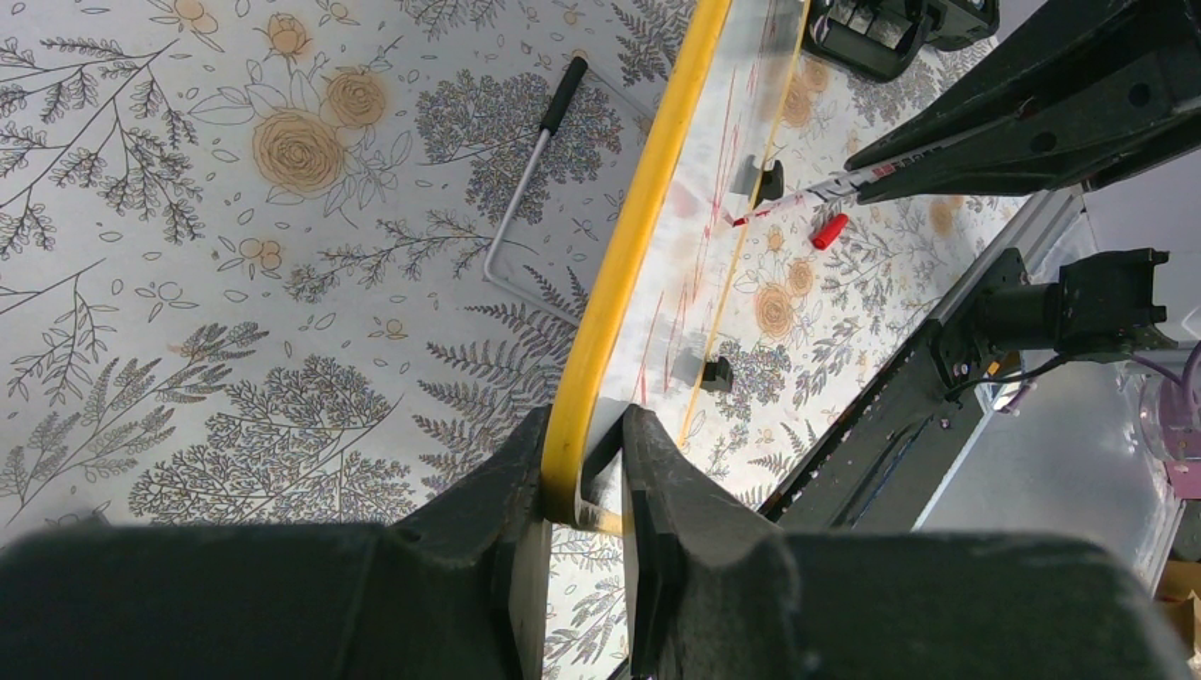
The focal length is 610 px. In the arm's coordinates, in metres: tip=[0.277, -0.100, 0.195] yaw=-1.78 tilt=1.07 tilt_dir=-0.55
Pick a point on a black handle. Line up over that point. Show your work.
Black handle: at (577, 67)
Where the gripper would land: (407, 415)
Gap right in the image ≈ 0.090 m
Gap up in the image ≈ 0.209 m
Image right, in the arm's axes = (cos(yaw), sin(yaw)) = (cos(-1.78), sin(-1.78)) = (-0.208, -0.978)
Image up, in the arm's axes = (-sin(yaw), cos(yaw)) = (0.978, -0.208)
Move = gap right * image right + gap up * image up = 0.090 * (-0.208, -0.978) + 0.209 * (0.978, -0.208) = (0.186, -0.131) m
Target = tip + move = (0.277, -0.100) + (0.186, -0.131) = (0.463, -0.231) m
Length of the move = sqrt(0.186^2 + (-0.131)^2) = 0.228 m
Lined up already (within 0.02 m)? 0.228 >= 0.02, so no
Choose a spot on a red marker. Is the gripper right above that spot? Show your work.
Red marker: at (832, 230)
Where the gripper would land: (407, 415)
Gap right in the image ≈ 0.325 m
Gap up in the image ≈ 0.147 m
Image right, in the arm's axes = (cos(yaw), sin(yaw)) = (cos(-1.78), sin(-1.78)) = (-0.208, -0.978)
Image up, in the arm's axes = (-sin(yaw), cos(yaw)) = (0.978, -0.208)
Move = gap right * image right + gap up * image up = 0.325 * (-0.208, -0.978) + 0.147 * (0.978, -0.208) = (0.076, -0.348) m
Target = tip + move = (0.277, -0.100) + (0.076, -0.348) = (0.353, -0.448) m
Length of the move = sqrt(0.076^2 + (-0.348)^2) = 0.356 m
Lined up (within 0.02 m)? 0.356 >= 0.02, so no
